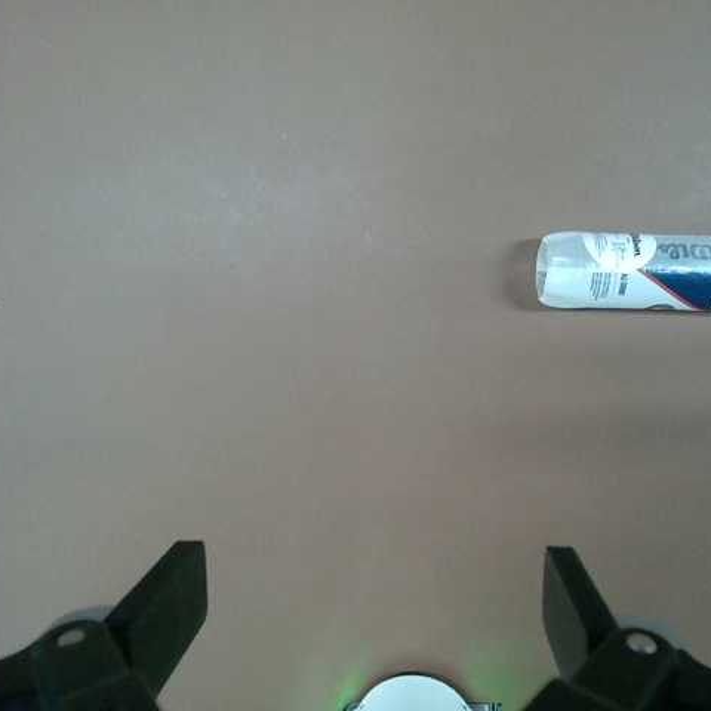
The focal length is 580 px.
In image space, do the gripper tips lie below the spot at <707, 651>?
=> No.
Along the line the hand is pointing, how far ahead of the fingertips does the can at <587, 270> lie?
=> Close to 38.9 cm.
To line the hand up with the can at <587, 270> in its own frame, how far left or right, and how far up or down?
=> Shift 17.5 cm to the right and 11.5 cm up.
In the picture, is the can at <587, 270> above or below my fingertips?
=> In the picture, the can at <587, 270> is above the fingertips.
